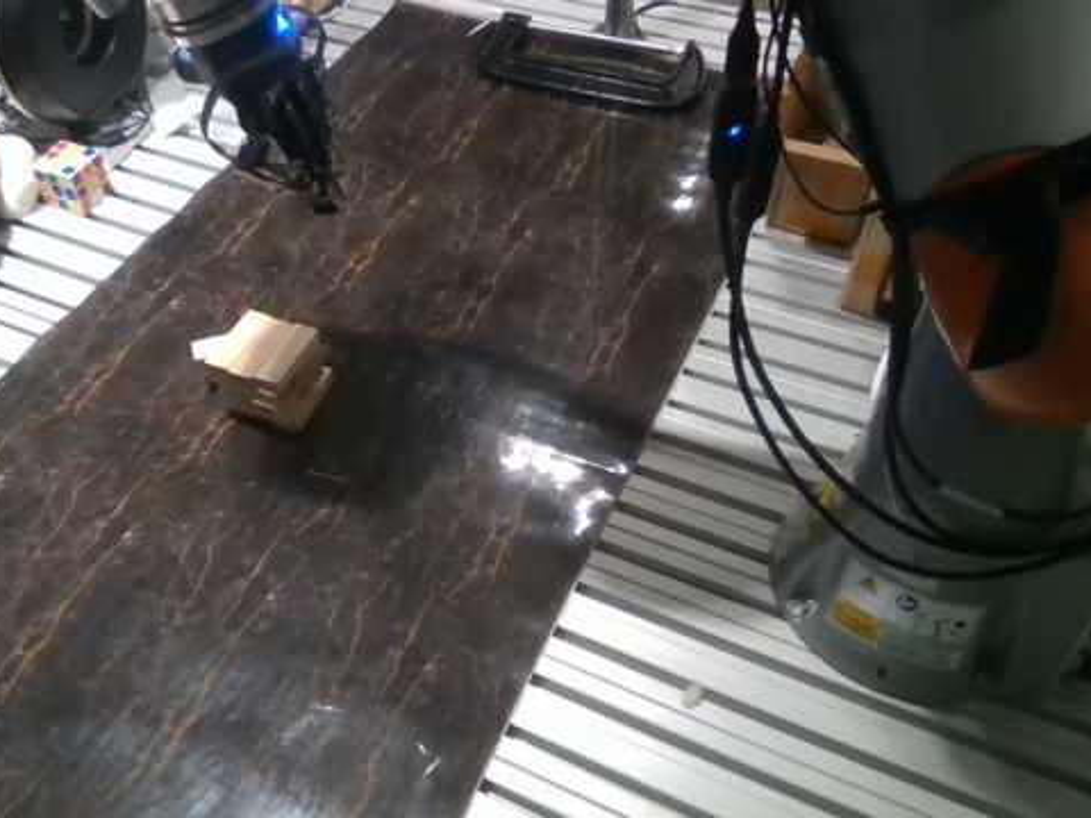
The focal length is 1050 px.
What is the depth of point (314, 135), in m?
0.80
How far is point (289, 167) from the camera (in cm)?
77.0
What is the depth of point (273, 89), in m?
0.75
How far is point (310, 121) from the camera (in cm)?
79.0
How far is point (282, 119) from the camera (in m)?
0.76
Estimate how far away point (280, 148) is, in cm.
78.6
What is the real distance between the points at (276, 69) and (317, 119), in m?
0.08
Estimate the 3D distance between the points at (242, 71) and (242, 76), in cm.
0.3
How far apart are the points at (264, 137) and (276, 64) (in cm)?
6.1
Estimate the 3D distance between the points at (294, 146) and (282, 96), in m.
0.04
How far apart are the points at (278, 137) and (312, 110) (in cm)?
4.4
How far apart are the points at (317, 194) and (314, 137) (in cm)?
4.3
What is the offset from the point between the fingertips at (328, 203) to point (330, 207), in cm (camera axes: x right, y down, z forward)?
0.3, 0.6, -1.1
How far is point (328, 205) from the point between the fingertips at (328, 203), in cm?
1.5
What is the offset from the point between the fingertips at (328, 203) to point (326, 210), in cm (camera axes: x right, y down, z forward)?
0.0, 0.8, -1.5
